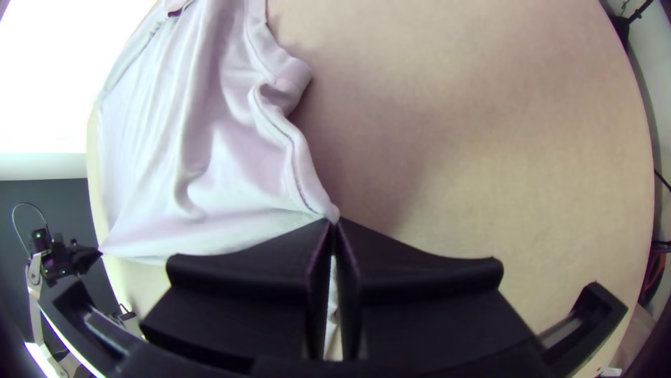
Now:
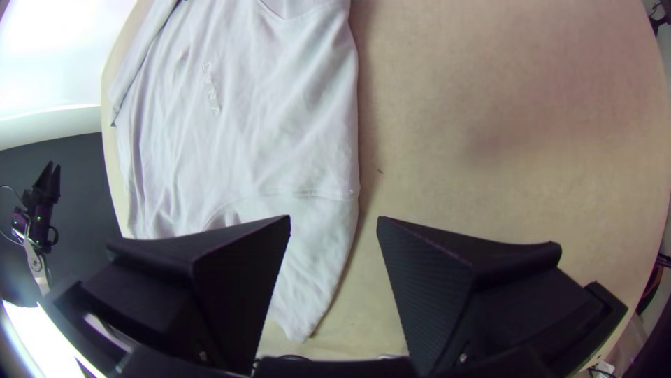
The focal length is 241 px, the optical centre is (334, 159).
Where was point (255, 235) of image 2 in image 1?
on the gripper
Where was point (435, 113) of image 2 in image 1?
[390, 192]
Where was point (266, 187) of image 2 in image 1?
hidden
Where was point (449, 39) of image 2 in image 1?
[400, 117]
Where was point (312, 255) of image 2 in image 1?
hidden
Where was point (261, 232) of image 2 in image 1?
on the gripper
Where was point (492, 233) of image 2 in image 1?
hidden
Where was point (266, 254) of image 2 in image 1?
on the gripper
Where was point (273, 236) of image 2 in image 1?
on the gripper
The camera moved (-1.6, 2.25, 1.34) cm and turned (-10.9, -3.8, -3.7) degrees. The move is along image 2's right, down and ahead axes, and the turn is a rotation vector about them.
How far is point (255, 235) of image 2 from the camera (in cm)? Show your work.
Match in image 1: it moves with the camera, so can't triangulate
Depth ≈ 7.3 cm
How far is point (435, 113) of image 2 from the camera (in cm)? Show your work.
Match in image 1: (390, 192)
Lens distortion: too large to triangulate
Depth ≈ 13.0 cm
